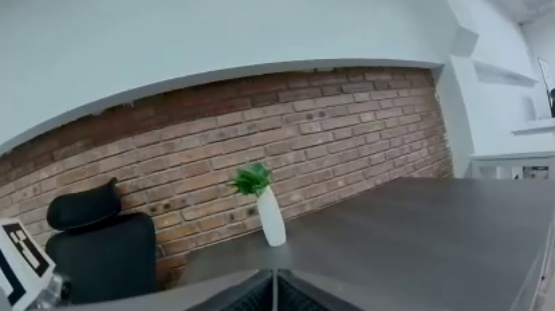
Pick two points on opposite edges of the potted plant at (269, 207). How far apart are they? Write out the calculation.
Real size ≈ 26.1 cm
Edge pixels: (244, 167), (285, 232)
Size in pixels = sqrt((285 - 244)^2 + (232 - 167)^2) = 77 px
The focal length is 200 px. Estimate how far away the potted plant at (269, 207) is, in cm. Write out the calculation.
Depth = focal length * real size / size in pixels = 200 * 26.1 / 77 = 67.8 cm
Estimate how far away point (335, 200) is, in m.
0.994
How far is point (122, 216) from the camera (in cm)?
66.9
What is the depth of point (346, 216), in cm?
76.8
